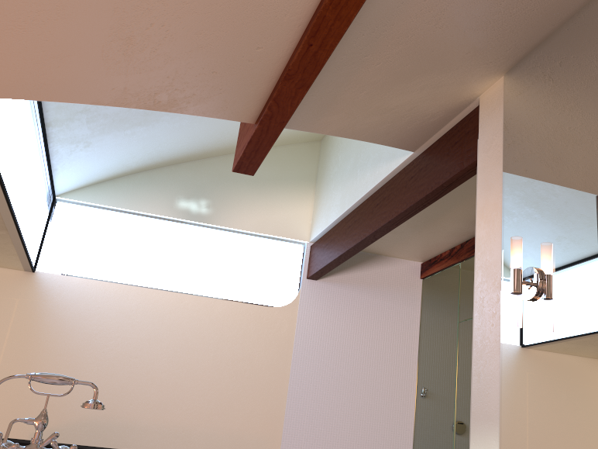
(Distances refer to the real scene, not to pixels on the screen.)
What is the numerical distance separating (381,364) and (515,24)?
3.57 m

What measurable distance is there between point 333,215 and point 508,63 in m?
2.45

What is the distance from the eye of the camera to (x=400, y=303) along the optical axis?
5.80 metres

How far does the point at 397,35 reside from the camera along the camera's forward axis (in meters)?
2.35

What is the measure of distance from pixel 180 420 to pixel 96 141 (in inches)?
82.5

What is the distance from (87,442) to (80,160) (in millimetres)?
1973

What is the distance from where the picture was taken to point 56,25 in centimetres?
165

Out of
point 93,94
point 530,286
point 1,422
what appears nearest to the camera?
point 93,94

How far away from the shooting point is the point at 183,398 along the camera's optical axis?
5078mm

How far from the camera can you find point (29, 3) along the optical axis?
1.53 m

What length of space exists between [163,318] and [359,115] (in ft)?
9.22

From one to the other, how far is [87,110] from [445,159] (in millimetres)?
2140

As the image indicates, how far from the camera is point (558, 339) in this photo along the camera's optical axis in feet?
7.34

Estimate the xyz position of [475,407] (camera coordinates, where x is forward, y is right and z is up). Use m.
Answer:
(2.68, 0.69, -0.72)

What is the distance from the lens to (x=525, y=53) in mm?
2863

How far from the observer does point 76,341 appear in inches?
196

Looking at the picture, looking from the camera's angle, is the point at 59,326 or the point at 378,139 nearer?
the point at 378,139

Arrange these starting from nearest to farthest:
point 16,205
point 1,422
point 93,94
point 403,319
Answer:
point 93,94, point 16,205, point 1,422, point 403,319

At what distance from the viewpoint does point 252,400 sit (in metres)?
5.21

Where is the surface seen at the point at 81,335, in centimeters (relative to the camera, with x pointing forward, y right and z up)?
(501, -158, -81)

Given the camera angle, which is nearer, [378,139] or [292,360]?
[378,139]

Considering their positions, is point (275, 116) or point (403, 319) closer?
point (275, 116)

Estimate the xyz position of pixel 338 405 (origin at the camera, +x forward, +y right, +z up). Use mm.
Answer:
(5385, 314, -1420)
